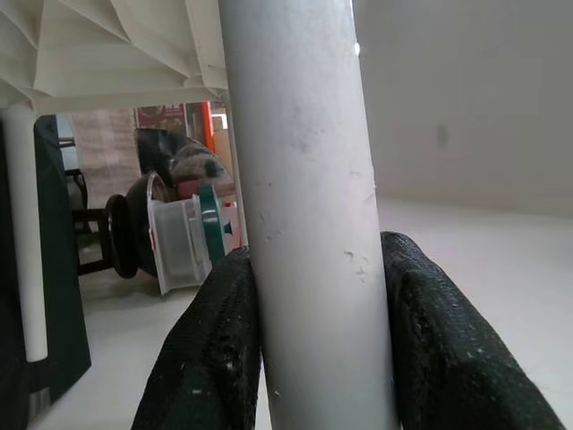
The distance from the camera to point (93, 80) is 18.6 in.
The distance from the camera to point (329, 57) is 2.7 in.
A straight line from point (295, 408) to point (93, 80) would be 20.4 in long.
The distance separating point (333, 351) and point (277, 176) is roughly 1.4 in.
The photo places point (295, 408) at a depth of 2.9 in.
